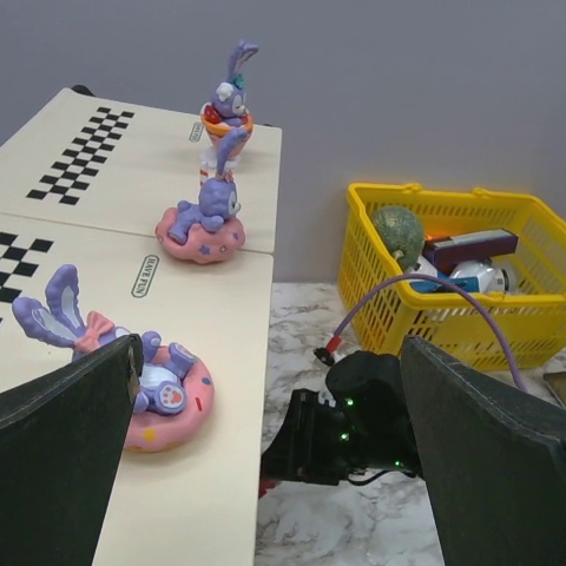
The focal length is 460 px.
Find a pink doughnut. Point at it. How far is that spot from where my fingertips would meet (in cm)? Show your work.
Where the fingertips would meet: at (269, 347), depth ≈ 14.9 cm
Pink doughnut: at (153, 433), depth ≈ 21.8 cm
Ahead = object depth − fingertip depth = 21.8 − 14.9 = 6.9 cm
Right of the fingertips ≈ -5.8 cm
Down from the fingertips ≈ 5.0 cm
Straight-line distance = √(ahead² + right² + down²) = √(6.9² + (-5.8)² + 5.0²) = 10.3 cm
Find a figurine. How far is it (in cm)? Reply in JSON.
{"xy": [175, 376], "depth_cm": 23.7}
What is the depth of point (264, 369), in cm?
27.8
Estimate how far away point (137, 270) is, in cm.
32.4
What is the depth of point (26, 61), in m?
0.63
